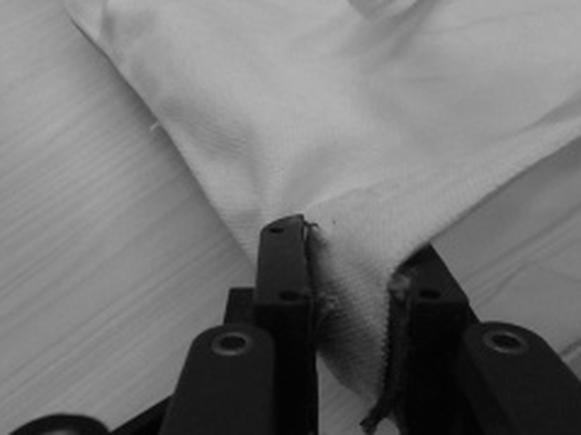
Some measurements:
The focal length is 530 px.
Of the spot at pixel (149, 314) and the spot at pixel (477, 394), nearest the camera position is the spot at pixel (477, 394).
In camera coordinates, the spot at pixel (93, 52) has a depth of 0.327m.
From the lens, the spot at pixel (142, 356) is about 0.187m away.
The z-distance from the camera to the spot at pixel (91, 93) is 0.300m.
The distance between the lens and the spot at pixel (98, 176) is 0.254m.
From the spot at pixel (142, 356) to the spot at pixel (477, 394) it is 0.146m.
